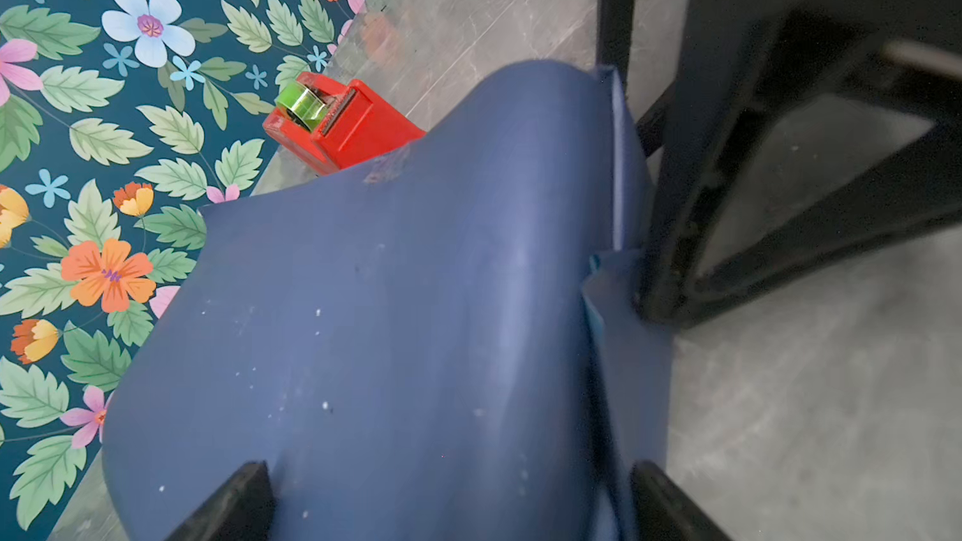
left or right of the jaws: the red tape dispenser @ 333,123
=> Horizontally, the red tape dispenser @ 333,123 is offset from the gripper to the left.
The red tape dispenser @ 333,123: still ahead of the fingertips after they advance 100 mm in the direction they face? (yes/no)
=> Yes.
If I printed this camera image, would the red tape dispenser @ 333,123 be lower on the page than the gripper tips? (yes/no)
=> No.
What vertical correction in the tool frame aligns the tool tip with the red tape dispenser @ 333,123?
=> For the arm to point straight at the red tape dispenser @ 333,123, its up/down shift in the gripper's own frame is 34 mm up.
